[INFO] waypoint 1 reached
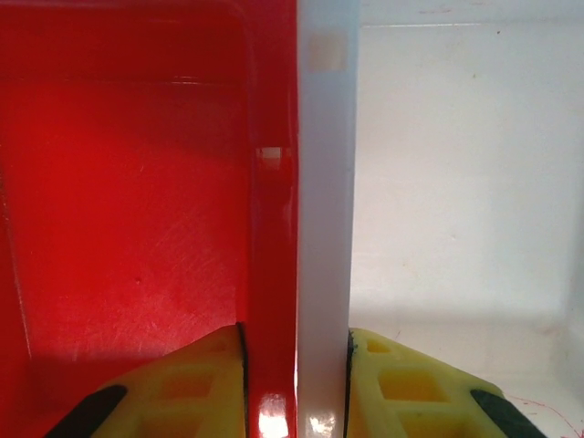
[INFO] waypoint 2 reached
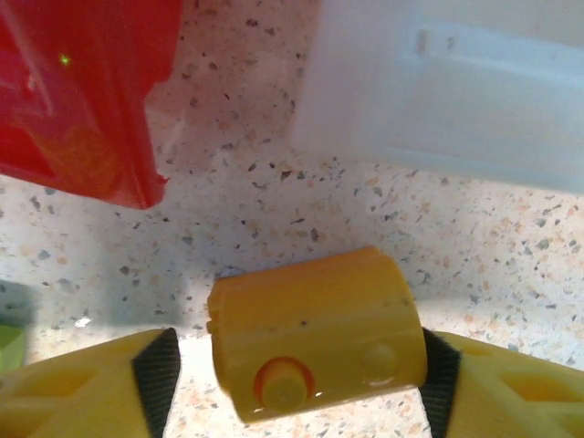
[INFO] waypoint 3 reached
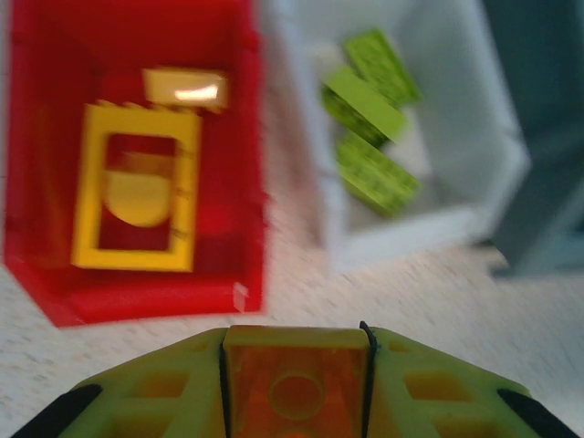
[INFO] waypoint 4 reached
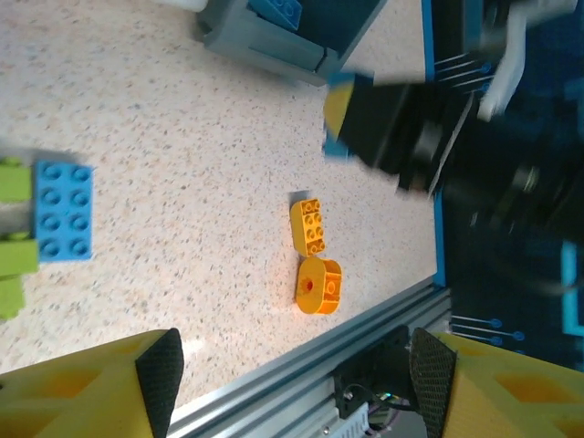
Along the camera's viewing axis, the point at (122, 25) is 11 inches out.
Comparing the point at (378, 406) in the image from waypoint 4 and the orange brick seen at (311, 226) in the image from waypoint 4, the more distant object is the point at (378, 406) in the image from waypoint 4.
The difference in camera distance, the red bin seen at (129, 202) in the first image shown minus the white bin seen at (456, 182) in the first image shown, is -1 inch.
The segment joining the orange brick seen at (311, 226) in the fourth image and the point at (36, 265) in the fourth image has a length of 10 inches.
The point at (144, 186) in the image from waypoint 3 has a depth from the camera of 8 inches.
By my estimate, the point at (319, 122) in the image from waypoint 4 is 18 inches from the camera.
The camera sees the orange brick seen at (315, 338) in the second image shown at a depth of 3 inches.
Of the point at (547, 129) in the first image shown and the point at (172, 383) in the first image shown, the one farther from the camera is the point at (547, 129) in the first image shown.
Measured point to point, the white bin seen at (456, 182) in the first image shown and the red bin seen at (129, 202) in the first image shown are 6 inches apart.
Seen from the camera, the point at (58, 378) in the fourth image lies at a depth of 3 inches.
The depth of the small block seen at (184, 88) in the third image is 9 inches.
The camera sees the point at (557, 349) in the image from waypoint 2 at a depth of 4 inches.
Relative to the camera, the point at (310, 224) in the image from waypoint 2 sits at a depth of 4 inches.
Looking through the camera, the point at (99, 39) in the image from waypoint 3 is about 8 inches away.
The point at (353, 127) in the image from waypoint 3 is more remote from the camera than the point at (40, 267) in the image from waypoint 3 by 3 inches.
